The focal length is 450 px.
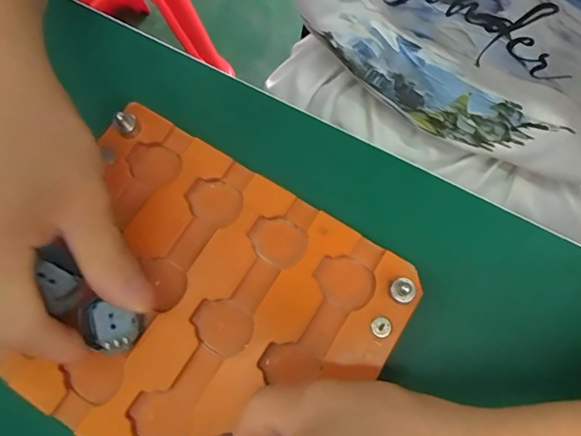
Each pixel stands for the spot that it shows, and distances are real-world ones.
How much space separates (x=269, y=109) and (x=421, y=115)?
116 mm

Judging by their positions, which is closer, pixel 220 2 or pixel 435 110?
pixel 435 110

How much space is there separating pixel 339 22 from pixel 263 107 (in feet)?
0.291

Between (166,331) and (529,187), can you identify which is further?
(529,187)

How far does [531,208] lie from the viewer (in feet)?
1.088

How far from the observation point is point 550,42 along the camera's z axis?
8.79 inches

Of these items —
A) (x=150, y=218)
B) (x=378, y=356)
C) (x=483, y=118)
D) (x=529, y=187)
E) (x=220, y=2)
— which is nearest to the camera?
(x=378, y=356)

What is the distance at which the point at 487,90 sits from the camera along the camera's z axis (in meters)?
0.276

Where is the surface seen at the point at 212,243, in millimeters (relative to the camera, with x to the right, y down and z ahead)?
(-40, 13, 234)

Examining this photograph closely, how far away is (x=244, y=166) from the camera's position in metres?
0.248

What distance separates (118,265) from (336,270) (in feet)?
0.334

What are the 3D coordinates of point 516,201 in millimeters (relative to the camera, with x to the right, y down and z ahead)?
(173, -13, 330)

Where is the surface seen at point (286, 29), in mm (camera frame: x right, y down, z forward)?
(-10, -481, 1143)

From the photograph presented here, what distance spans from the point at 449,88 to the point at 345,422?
0.752ft

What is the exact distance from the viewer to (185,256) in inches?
9.40

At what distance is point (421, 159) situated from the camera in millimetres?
350

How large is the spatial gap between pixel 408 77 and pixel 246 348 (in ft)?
0.678

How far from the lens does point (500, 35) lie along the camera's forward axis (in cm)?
24.1

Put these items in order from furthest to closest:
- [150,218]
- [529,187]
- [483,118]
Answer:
1. [529,187]
2. [483,118]
3. [150,218]

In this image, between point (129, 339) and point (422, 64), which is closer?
point (129, 339)

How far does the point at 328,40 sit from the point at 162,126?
0.134 metres

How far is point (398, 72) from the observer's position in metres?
0.305

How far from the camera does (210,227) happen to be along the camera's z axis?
9.49 inches
